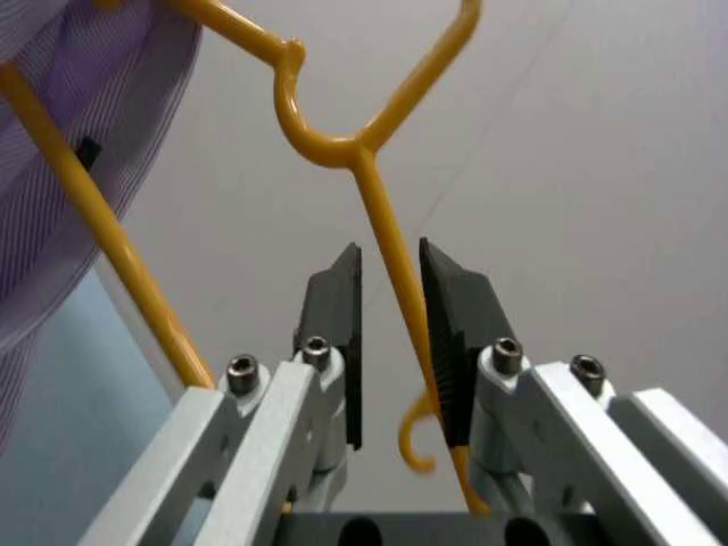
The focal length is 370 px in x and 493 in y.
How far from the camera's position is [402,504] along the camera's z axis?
1.798 ft

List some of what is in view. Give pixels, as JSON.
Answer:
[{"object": "shirt", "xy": [43, 216]}, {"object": "yellow wire", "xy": [377, 209]}]

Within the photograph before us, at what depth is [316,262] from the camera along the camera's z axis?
670mm
